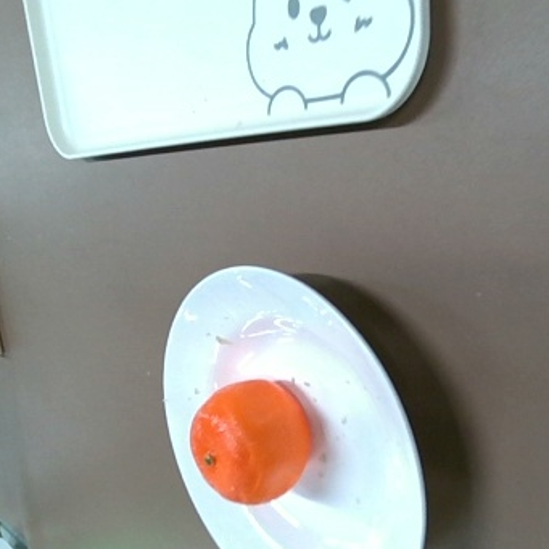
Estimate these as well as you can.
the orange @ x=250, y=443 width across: 71 mm
